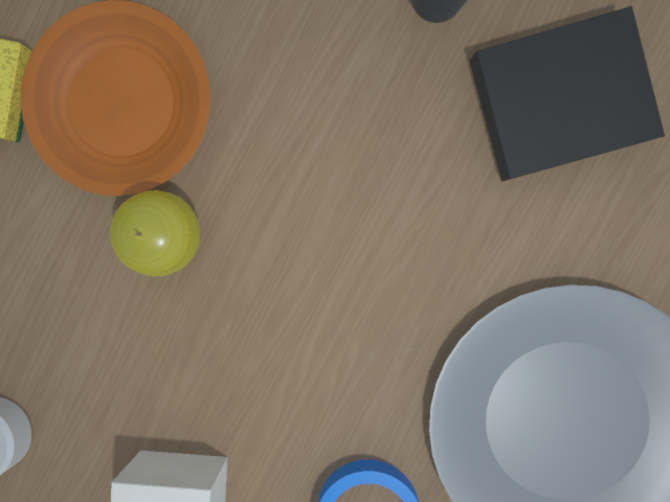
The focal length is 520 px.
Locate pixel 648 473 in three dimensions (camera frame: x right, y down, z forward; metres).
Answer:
(0.293, 0.208, 0.488)

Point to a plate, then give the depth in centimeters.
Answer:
(576,404), 49.0 centimeters

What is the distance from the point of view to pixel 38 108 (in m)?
0.479

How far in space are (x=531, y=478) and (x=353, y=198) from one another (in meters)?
0.316

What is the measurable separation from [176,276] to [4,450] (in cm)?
22.4

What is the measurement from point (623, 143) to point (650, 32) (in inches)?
4.45

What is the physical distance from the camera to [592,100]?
1.493ft

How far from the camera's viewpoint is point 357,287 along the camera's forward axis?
19.45 inches

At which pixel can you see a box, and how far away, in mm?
[566,94], 455 mm

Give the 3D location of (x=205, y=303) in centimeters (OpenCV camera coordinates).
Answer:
(-12.6, 5.1, 49.8)

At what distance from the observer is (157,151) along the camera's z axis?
48.4cm

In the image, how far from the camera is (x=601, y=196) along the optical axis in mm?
485

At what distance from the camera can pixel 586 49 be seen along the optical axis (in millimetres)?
453

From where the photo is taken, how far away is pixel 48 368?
1.656ft

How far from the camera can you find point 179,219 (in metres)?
0.437

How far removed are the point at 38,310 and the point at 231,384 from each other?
0.205 metres
